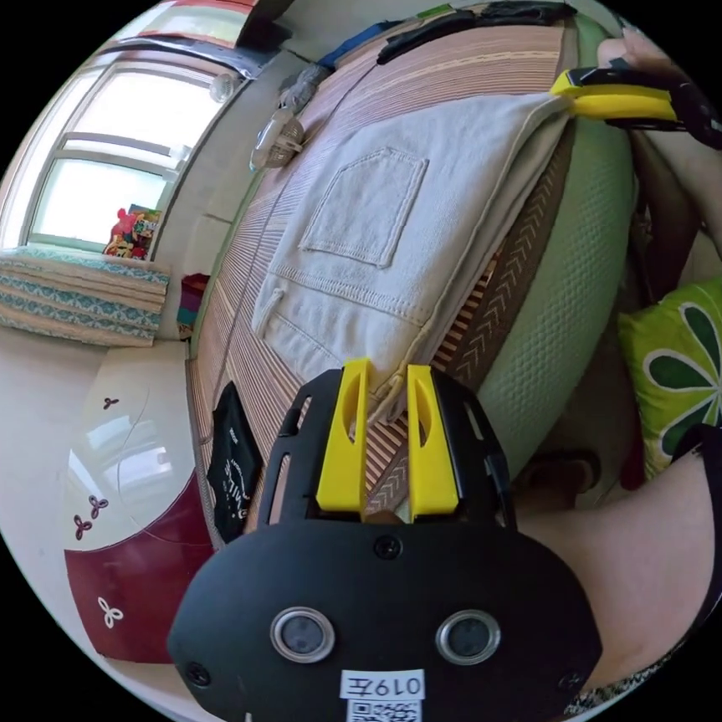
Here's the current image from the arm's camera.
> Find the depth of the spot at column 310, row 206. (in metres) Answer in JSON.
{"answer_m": 0.360}
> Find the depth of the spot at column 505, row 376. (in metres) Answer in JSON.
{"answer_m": 0.217}
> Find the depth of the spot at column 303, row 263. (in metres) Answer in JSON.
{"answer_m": 0.354}
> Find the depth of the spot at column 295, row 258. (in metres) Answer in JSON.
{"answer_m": 0.362}
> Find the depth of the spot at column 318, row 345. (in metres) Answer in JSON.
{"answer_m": 0.308}
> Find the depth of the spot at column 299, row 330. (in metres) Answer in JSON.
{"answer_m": 0.335}
